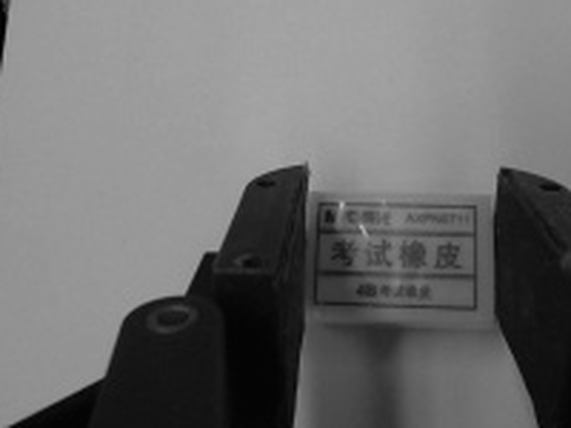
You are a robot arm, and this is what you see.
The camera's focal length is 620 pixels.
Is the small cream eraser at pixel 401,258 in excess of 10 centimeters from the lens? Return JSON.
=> {"answer": false}
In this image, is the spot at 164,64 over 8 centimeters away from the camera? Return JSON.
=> {"answer": true}
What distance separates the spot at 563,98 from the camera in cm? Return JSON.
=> {"answer_cm": 11.9}
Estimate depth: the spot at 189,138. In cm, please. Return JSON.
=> {"answer_cm": 13.2}
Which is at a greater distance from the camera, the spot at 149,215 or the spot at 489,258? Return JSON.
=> {"answer": "spot at 149,215"}
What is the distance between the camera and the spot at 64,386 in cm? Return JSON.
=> {"answer_cm": 12.7}
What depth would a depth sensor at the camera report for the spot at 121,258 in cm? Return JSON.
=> {"answer_cm": 13.0}
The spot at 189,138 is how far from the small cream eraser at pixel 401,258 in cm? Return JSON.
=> {"answer_cm": 6.3}
